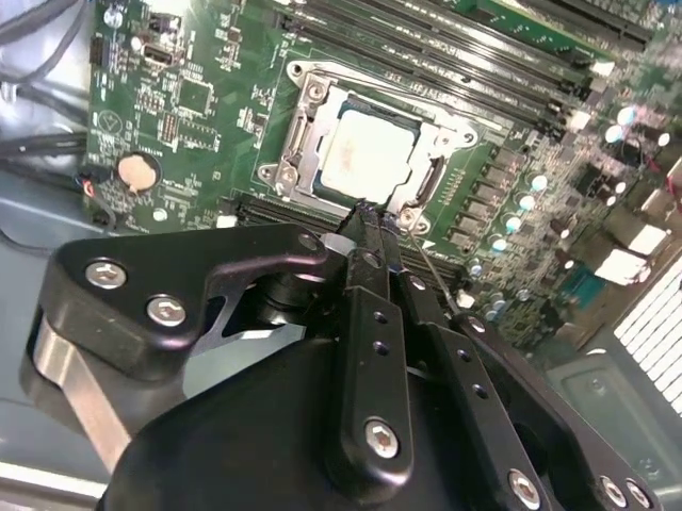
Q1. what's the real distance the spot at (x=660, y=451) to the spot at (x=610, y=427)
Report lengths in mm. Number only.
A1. 21

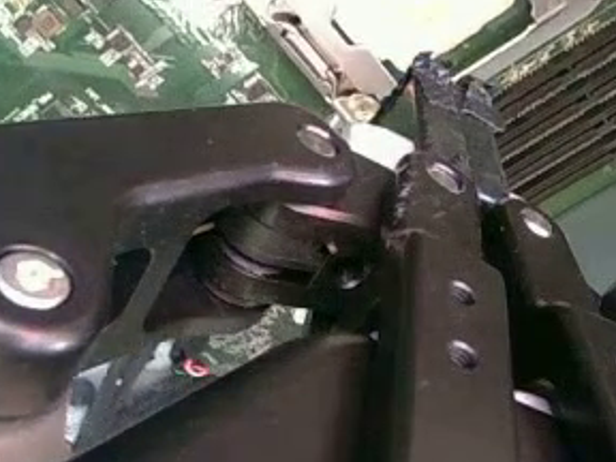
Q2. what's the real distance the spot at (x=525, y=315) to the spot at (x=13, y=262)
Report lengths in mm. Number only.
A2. 62

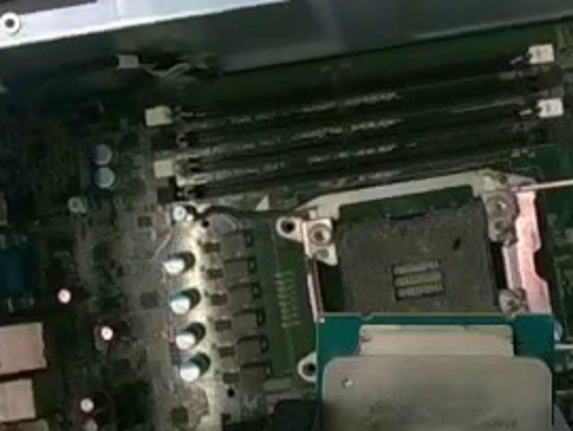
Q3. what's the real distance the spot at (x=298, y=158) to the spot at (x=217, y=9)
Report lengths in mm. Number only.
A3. 150

